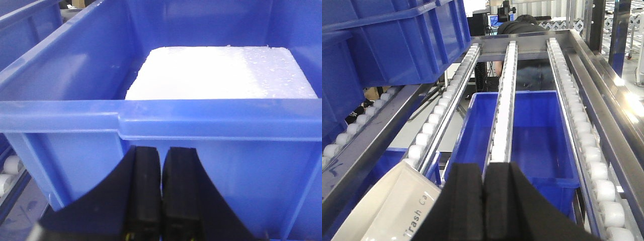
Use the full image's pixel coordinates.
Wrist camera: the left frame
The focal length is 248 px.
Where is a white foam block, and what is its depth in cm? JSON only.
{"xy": [221, 72], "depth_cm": 37.6}
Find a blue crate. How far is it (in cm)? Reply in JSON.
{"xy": [201, 150], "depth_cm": 16.0}
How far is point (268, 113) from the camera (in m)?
0.14
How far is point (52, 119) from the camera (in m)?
0.16
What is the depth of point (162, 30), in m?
0.57
